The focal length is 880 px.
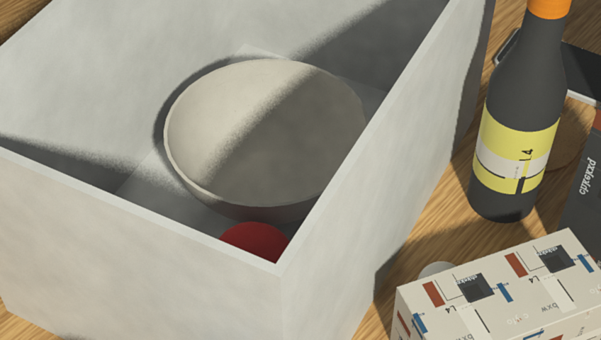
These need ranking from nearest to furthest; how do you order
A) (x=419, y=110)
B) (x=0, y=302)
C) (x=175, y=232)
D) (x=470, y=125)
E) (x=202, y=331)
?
(x=175, y=232)
(x=202, y=331)
(x=419, y=110)
(x=0, y=302)
(x=470, y=125)

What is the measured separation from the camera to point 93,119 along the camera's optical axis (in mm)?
722

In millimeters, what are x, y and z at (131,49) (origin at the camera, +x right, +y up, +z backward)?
(-141, 101, -738)

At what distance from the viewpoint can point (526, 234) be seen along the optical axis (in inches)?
30.08

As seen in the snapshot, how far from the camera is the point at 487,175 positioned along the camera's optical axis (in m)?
0.739

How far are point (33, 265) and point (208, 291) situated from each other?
0.170m

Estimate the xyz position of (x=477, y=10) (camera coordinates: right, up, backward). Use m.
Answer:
(0.139, 0.126, -0.694)

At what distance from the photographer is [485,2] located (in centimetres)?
71.4

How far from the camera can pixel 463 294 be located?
2.073ft

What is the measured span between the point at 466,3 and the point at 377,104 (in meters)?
0.230

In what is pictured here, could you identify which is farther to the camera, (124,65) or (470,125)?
(470,125)

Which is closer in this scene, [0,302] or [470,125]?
[0,302]

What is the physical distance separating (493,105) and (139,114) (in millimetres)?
310

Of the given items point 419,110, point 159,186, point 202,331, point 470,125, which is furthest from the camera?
point 470,125

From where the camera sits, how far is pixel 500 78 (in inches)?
26.60

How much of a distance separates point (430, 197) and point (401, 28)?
6.26 inches

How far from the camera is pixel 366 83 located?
0.886m

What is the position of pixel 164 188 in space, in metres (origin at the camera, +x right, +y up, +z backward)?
(-0.123, -0.016, -0.800)

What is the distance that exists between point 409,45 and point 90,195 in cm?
40.6

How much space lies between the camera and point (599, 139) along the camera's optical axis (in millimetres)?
650

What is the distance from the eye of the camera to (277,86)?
82.1cm

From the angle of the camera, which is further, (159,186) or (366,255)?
(159,186)

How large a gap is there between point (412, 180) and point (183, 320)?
22.8 cm
